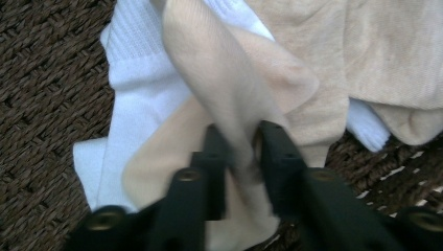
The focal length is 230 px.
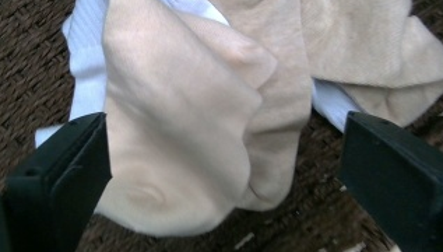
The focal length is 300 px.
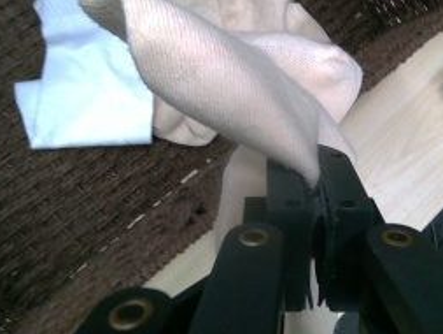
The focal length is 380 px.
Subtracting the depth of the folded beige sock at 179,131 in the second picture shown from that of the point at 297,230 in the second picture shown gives 0.049 meters.
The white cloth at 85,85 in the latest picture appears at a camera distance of 0.282 meters.
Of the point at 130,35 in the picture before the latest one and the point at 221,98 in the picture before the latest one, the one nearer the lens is the point at 130,35 in the picture before the latest one.
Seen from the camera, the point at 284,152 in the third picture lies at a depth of 0.095 meters.
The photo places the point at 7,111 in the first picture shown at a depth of 0.120 meters.
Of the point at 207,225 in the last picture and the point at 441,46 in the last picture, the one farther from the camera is the point at 441,46 in the last picture.
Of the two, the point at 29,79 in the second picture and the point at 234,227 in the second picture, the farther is the point at 234,227 in the second picture.
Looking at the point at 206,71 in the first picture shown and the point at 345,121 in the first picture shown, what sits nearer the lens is the point at 206,71 in the first picture shown.
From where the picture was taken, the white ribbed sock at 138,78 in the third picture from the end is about 0.114 meters away.
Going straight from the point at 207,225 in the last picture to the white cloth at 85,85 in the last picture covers 0.147 meters.
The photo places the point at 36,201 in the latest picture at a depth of 0.296 meters.
